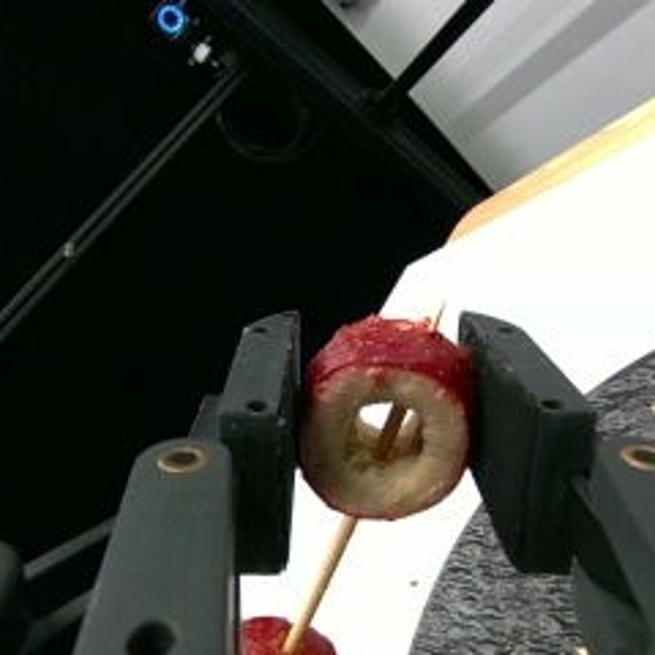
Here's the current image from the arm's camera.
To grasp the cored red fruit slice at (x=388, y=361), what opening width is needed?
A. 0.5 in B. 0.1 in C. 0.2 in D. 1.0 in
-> D.
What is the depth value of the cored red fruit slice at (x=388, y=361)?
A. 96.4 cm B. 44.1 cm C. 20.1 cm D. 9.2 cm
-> D.
